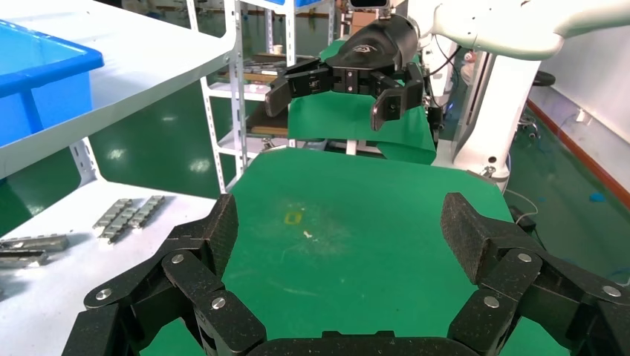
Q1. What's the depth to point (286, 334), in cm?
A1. 49.1cm.

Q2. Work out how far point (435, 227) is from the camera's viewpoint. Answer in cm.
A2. 65.4cm.

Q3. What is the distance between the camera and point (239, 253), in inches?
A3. 23.8in.

